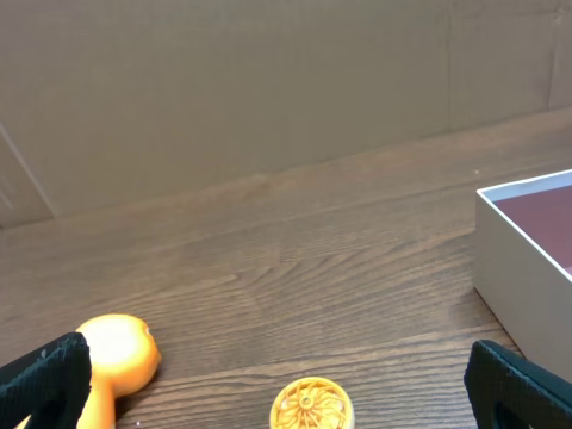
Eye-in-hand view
**Turn this picture upside down. Is the yellow disc at 312,403 then on the left or right of the orange toy at 125,356?**
left

**Would a hand coming straight in from the left edge of the frame pass the yellow disc at 312,403's horizontal position before reaching the orange toy at 125,356's?**
no

